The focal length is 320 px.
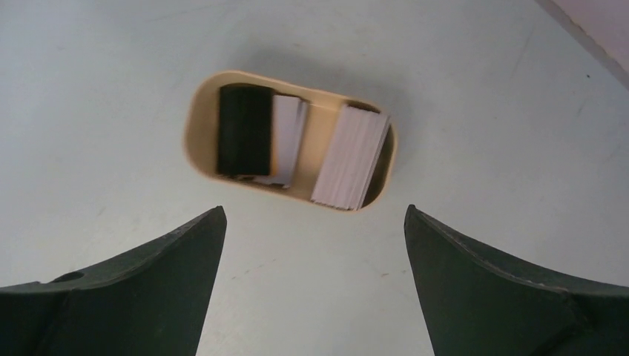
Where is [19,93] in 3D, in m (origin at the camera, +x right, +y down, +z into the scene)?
(-0.306, -0.087, 0.326)

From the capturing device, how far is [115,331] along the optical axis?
6.8 centimetres

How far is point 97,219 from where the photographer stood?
1.080 feet

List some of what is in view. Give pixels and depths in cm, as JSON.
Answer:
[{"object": "credit cards", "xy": [350, 157], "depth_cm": 26.7}, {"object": "black card", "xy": [243, 129], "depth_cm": 30.7}]

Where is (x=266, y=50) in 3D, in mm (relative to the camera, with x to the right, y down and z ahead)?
(-51, -129, 322)

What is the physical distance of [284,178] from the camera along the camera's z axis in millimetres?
313

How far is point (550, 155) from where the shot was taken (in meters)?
0.322

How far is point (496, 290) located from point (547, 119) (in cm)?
32.4

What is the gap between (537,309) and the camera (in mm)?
60

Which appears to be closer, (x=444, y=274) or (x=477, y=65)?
(x=444, y=274)

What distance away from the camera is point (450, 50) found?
0.320m

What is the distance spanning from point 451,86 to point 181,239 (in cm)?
30.5

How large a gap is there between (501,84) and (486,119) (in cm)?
3.7

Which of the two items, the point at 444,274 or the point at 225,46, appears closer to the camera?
the point at 444,274

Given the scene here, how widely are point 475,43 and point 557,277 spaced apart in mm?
309

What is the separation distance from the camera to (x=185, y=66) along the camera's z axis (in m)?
0.323

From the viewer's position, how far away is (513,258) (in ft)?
0.297
